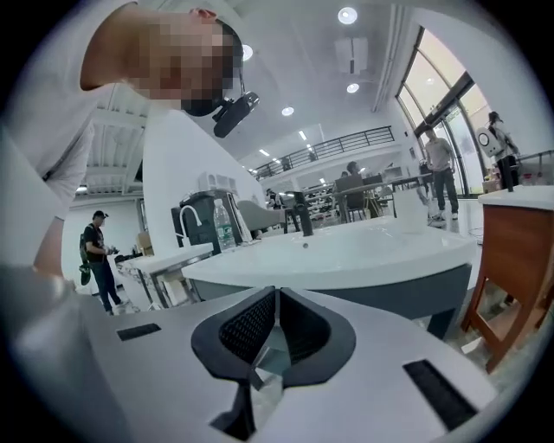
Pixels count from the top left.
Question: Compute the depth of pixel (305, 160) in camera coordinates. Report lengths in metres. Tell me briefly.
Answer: It's about 5.63 m away.

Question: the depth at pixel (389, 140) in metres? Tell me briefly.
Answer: Looks like 3.93 m.

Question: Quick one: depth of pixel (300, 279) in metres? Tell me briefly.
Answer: About 0.18 m.

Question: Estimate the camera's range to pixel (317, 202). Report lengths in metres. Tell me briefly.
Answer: It's 5.77 m away.

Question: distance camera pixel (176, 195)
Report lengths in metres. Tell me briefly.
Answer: Looks like 1.92 m.

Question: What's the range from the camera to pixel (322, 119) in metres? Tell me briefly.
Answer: Its depth is about 4.76 m.

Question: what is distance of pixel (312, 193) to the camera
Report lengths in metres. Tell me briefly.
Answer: Maybe 5.82 m.

